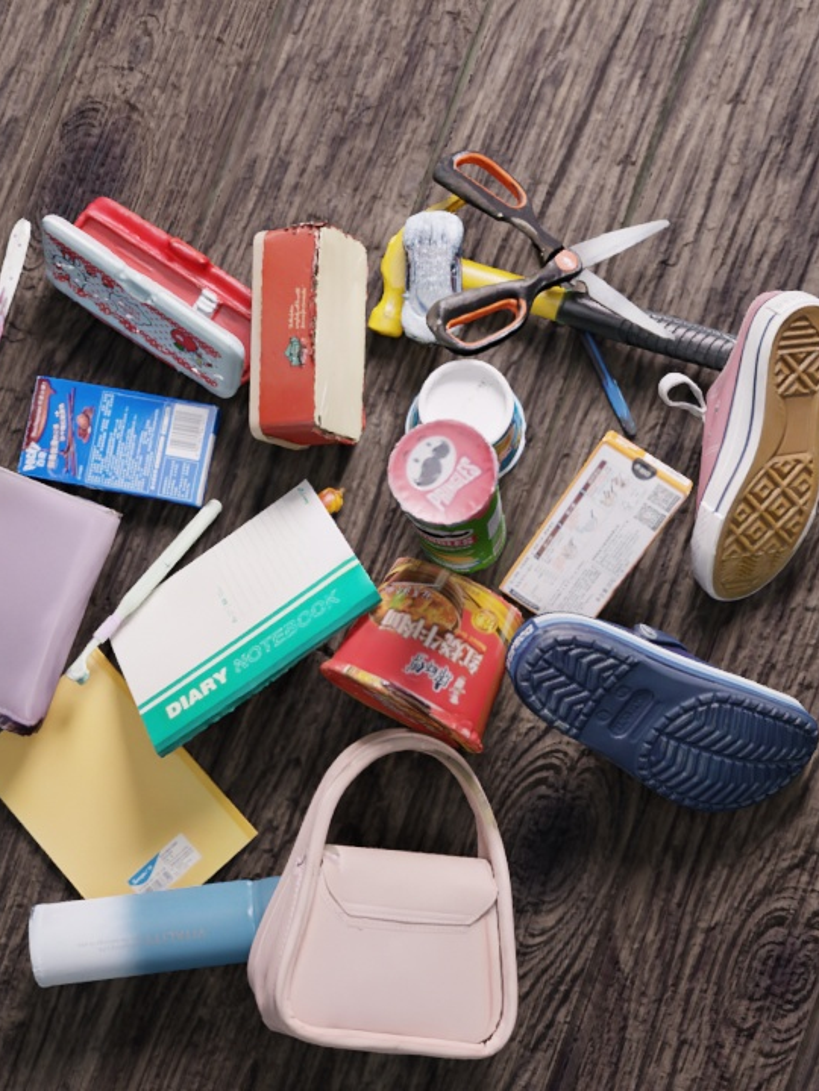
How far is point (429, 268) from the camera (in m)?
1.08
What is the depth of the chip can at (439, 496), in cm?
101.2
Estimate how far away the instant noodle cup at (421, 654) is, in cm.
106.5
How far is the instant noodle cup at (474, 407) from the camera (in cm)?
108.0
